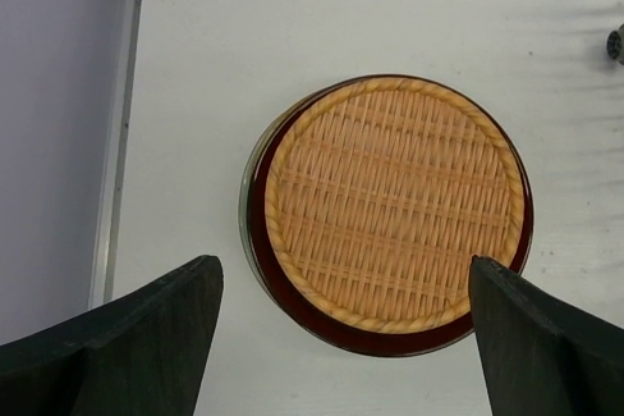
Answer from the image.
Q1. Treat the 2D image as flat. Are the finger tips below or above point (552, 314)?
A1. Above.

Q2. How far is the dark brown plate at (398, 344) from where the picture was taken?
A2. 333 mm.

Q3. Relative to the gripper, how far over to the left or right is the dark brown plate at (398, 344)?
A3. Right by 29 mm.

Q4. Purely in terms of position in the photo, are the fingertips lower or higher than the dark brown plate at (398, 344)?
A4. Higher.

